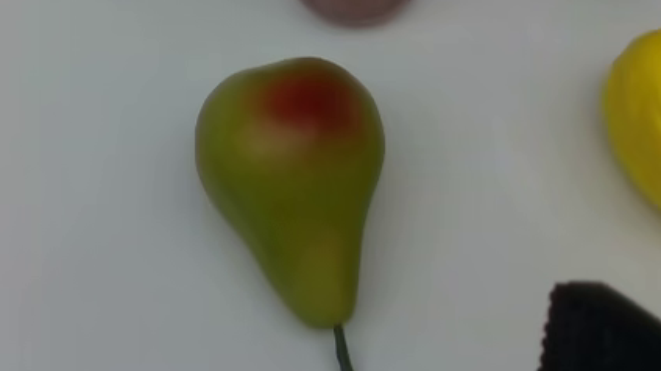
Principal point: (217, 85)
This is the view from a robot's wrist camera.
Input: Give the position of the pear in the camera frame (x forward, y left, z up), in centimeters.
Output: (33.3, -2.6, -3.2)
